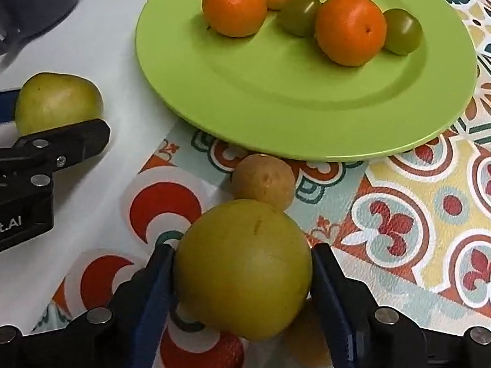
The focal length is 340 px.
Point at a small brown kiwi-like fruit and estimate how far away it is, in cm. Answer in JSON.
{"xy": [262, 177], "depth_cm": 13.3}
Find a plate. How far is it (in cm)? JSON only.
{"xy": [265, 91], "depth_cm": 17.7}
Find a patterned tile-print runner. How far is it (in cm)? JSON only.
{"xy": [484, 224], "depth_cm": 13.7}
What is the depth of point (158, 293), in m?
0.094
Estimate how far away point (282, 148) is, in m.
0.142
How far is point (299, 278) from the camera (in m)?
0.101
